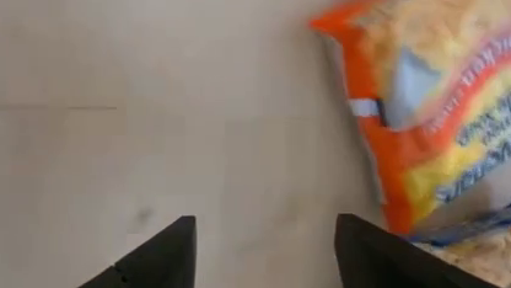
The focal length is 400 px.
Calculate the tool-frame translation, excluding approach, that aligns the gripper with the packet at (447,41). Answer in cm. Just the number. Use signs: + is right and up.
(+8.1, +4.5)
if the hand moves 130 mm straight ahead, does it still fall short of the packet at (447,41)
no
